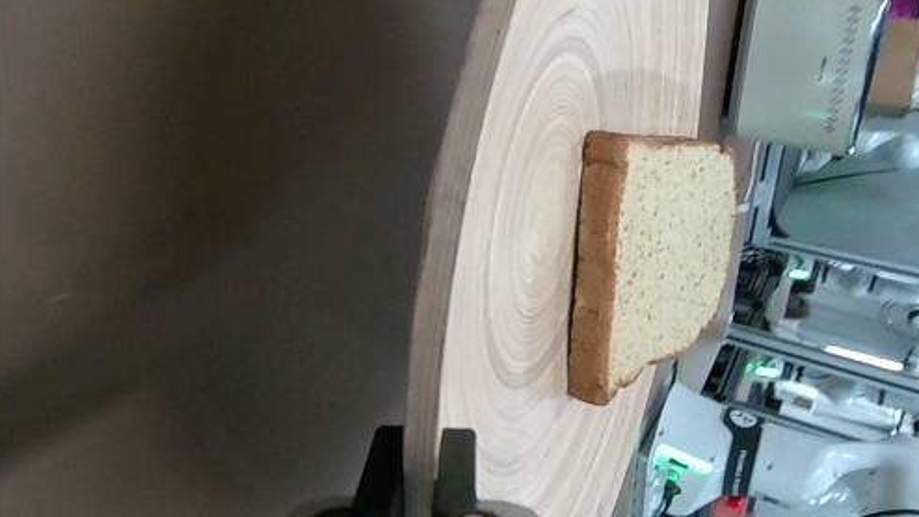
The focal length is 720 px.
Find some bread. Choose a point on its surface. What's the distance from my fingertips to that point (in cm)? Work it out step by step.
Where the fingertips would meet: at (424, 470), depth ~ 16.4 cm
Bread: at (655, 194), depth ~ 28.3 cm
Forward = object depth - fingertip depth = 28.3 - 16.4 = 11.9 cm
Right of the fingertips ~ 8.3 cm
Down from the fingertips ~ -6.4 cm
Distance = sqrt(forward**2 + right**2 + down**2) = sqrt(11.9**2 + 8.3**2 + (-6.4)**2) = 15.9 cm
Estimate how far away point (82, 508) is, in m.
0.21
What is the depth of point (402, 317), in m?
0.36
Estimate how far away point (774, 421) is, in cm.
102.1
